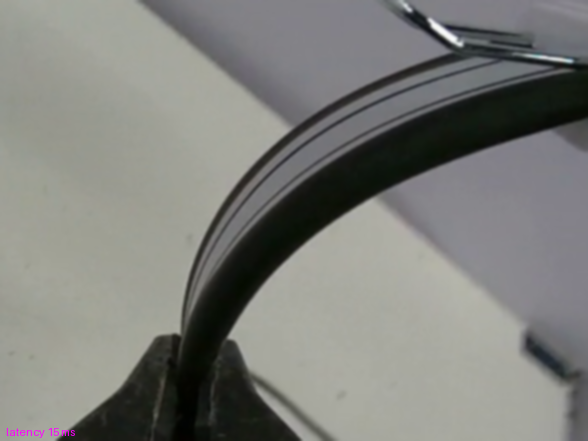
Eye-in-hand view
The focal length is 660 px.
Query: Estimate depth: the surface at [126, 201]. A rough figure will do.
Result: 0.50 m
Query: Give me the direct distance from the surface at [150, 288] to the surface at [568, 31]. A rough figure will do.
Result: 0.43 m
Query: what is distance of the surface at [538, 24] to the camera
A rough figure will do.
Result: 0.11 m
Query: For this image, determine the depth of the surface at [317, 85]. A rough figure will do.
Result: 0.61 m
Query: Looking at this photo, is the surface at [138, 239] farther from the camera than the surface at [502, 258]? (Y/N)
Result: N
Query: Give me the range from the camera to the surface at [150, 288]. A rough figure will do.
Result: 0.49 m
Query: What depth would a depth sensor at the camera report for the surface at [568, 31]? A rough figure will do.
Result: 0.10 m
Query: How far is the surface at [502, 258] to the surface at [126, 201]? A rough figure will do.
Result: 0.44 m
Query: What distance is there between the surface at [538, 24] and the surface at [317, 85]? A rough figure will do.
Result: 0.51 m
